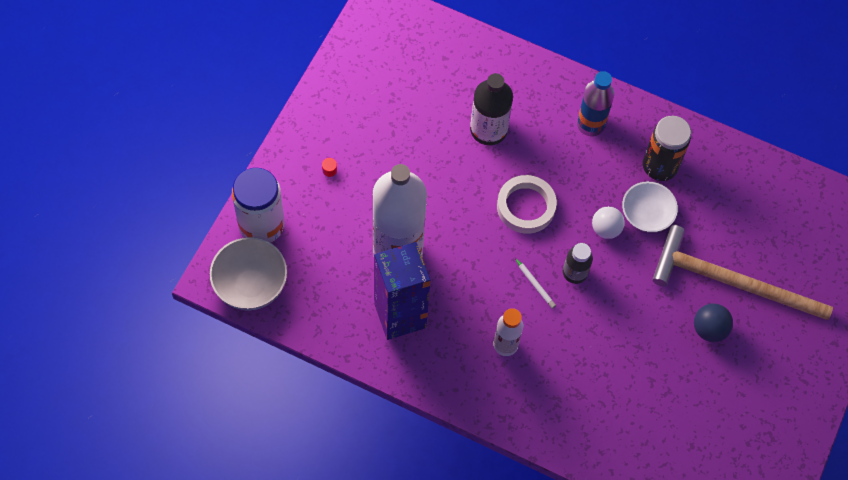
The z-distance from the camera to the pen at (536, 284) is 2.5 metres.
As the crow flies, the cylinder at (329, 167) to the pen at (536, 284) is 0.4 metres.
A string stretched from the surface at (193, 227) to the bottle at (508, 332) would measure 1.4 metres.
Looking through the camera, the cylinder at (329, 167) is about 2.6 metres away.
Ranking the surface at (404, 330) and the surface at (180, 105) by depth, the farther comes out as the surface at (180, 105).
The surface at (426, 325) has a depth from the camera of 2.5 metres.
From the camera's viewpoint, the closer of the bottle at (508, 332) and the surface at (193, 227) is the bottle at (508, 332).
